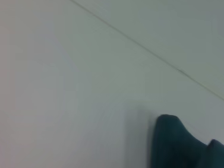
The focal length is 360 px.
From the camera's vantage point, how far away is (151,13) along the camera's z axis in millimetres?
346

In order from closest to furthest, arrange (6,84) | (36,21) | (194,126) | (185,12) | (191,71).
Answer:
(6,84) < (36,21) < (194,126) < (191,71) < (185,12)

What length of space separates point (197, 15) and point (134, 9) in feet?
0.355

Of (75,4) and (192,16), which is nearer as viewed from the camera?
(75,4)

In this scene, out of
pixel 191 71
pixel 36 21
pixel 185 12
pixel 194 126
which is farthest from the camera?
pixel 185 12

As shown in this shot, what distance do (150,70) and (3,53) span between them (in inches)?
4.85

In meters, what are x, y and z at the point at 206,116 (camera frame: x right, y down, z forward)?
(0.078, 0.027, 0.300)

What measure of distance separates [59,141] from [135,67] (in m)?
0.103

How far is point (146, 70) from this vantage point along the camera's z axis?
0.290 m

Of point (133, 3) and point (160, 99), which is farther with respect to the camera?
point (133, 3)

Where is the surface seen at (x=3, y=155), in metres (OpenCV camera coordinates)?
(-0.052, 0.034, 0.180)

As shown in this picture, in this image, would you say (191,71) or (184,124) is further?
(191,71)

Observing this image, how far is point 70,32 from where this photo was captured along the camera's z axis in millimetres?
261

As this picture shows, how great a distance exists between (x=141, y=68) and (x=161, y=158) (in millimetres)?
81

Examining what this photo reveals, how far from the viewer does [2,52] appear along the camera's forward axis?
8.45 inches

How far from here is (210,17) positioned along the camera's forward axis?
16.74 inches

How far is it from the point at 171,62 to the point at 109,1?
0.077m

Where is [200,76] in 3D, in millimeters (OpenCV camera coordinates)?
(81, -7, 332)

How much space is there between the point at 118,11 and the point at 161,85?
78 mm

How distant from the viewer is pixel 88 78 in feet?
0.804

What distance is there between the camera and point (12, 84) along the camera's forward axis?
0.676 ft

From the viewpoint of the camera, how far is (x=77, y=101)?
227mm

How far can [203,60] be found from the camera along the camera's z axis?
353mm
